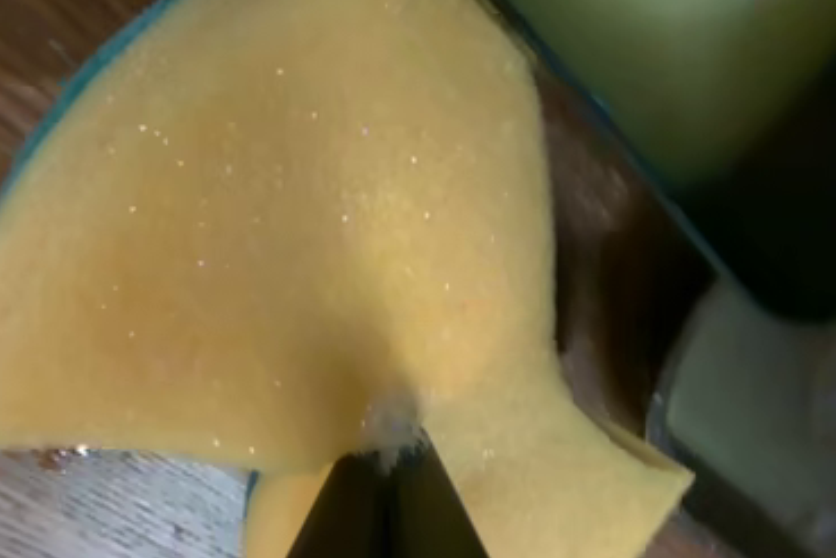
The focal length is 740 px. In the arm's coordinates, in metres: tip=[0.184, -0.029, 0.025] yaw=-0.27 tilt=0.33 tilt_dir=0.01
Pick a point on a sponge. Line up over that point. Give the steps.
Sponge: pixel (263, 271)
Going straight down, the gripper lands at: (334, 355)
Error right in the picture ≈ -0.010 m
Error up in the picture ≈ 0.015 m
Picture right, in the arm's axes = (cos(yaw), sin(yaw)) = (cos(-0.27), sin(-0.27)) = (0.964, -0.267)
Picture up, in the arm's axes = (-sin(yaw), cos(yaw)) = (0.267, 0.964)
Move = error right × picture right + error up × picture up = -0.010 × (0.964, -0.267) + 0.015 × (0.267, 0.964) = (-0.006, 0.017) m
New position = tip + move = (0.184, -0.029) + (-0.006, 0.017) = (0.178, -0.012) m
Length of the move = √((-0.006)² + 0.017²) = 0.018 m
Lined up to begin with (within 0.02 m)? 0.018 < 0.02, so yes
